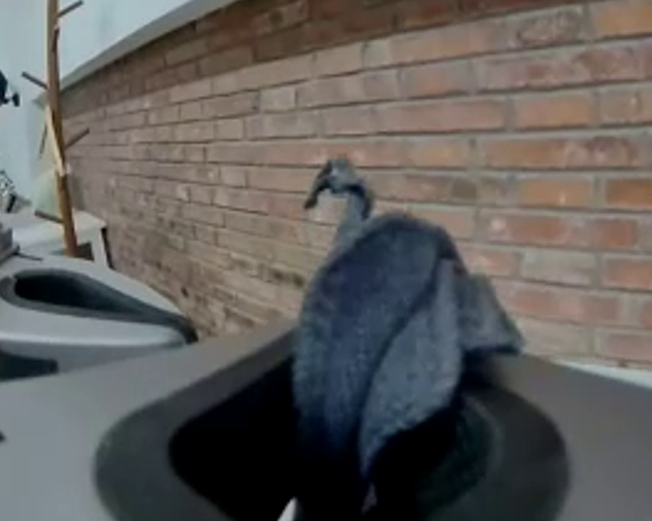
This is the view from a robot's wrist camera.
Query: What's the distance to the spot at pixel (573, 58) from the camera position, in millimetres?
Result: 391
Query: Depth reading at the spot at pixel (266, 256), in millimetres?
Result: 941
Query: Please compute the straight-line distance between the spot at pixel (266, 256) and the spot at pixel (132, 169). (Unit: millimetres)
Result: 767
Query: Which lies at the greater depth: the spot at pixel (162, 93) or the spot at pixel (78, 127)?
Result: spot at pixel (78, 127)
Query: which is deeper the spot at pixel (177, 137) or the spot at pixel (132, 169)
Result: spot at pixel (132, 169)
